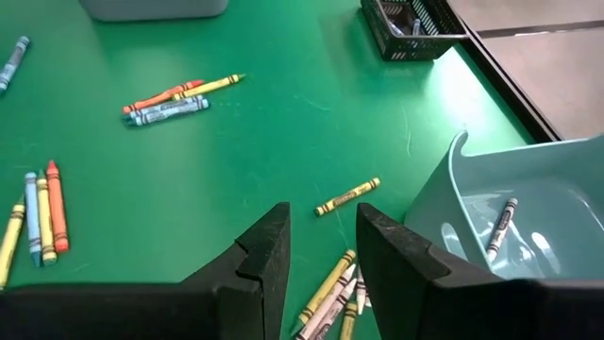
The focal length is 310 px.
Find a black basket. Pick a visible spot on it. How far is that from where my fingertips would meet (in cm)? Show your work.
Where the fingertips would meet: pixel (329, 220), depth ≈ 10.9 cm
Black basket: pixel (425, 46), depth ≈ 40.8 cm
Forward = object depth - fingertip depth = 40.8 - 10.9 = 29.9 cm
Right of the fingertips ≈ 15.6 cm
Down from the fingertips ≈ -18.0 cm
Total distance = sqrt(forward^2 + right^2 + down^2) = sqrt(29.9^2 + 15.6^2 + (-18.0)^2) = 38.2 cm
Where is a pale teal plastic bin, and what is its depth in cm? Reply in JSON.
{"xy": [548, 174], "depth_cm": 35.3}
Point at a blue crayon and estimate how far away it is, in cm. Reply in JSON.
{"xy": [30, 176], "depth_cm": 27.8}
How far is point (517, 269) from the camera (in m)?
0.31
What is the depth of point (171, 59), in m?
0.38
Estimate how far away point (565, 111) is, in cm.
170.9
